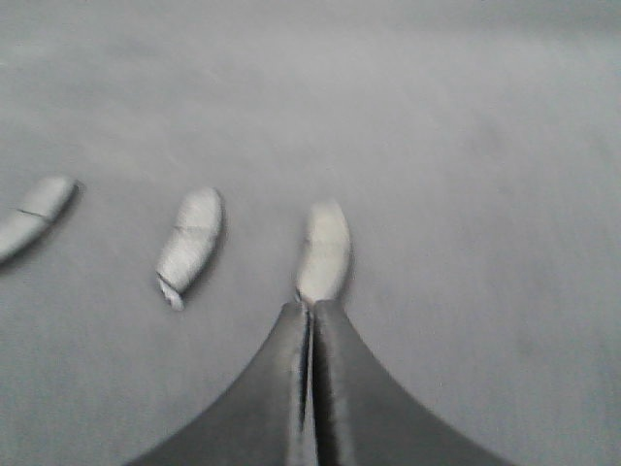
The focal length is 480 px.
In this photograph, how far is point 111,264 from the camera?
396mm

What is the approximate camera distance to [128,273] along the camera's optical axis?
38.9 centimetres

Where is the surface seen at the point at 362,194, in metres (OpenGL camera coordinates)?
(0.048, 0.019, -0.437)

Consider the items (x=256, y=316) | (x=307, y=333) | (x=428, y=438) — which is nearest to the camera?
(x=428, y=438)

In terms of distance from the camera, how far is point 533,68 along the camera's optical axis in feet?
1.85

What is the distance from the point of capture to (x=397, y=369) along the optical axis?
326 millimetres

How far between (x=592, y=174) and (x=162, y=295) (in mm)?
391

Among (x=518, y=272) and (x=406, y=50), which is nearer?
(x=518, y=272)

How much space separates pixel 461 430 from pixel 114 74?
0.54 metres

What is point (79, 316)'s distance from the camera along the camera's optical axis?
36.5 cm

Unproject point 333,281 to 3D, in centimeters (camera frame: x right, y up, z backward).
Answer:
(1.8, -4.9, -35.8)

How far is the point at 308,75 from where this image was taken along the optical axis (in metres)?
0.58

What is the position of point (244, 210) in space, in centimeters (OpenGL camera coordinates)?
(-5.9, 0.5, -43.1)

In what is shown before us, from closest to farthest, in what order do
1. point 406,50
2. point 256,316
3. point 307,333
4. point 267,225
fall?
point 307,333
point 256,316
point 267,225
point 406,50

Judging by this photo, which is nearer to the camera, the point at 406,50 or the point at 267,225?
the point at 267,225

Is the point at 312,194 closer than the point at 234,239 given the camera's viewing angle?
No

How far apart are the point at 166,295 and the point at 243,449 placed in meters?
0.33

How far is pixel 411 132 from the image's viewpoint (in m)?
0.49

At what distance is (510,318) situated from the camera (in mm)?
349

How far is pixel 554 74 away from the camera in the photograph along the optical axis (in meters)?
0.55

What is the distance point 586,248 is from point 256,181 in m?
0.29

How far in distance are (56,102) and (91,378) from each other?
0.36 meters

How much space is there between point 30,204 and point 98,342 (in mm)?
160
